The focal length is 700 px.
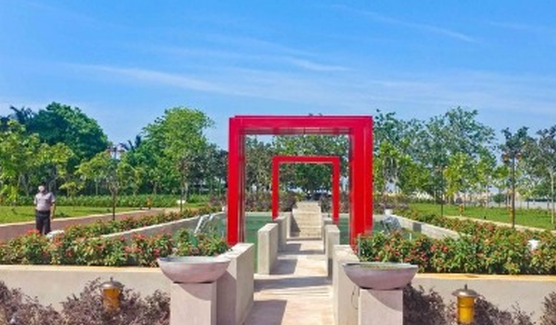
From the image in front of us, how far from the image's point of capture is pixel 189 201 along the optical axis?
5694cm

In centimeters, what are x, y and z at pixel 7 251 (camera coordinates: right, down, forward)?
(-345, 113, 906)

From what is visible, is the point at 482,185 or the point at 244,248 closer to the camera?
the point at 244,248

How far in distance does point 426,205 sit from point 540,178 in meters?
17.2

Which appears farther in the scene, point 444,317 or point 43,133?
point 43,133

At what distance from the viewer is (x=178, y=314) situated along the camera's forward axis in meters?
7.63

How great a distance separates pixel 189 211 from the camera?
3035cm

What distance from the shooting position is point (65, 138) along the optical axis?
6571 centimetres

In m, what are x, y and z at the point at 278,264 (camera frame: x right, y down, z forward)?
(0.02, 2.40, 16.59)

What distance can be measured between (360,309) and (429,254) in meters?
1.70

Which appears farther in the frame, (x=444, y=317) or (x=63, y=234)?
(x=63, y=234)

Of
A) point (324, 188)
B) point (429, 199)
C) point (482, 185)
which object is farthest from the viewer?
point (429, 199)

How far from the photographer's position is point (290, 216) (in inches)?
1123

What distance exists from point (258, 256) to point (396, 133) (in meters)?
55.4

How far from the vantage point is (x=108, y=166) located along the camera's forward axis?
48.0m

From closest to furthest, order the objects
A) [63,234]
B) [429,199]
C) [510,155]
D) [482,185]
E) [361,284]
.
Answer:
[361,284] < [63,234] < [510,155] < [482,185] < [429,199]

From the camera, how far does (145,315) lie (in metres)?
7.89

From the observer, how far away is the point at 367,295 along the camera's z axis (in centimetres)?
743

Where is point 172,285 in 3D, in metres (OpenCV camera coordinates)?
(-1.16, 1.35, 7.75)

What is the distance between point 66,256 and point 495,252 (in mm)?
5397

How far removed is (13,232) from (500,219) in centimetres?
2135

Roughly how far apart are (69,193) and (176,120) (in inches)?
870

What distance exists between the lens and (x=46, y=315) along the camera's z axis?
803cm
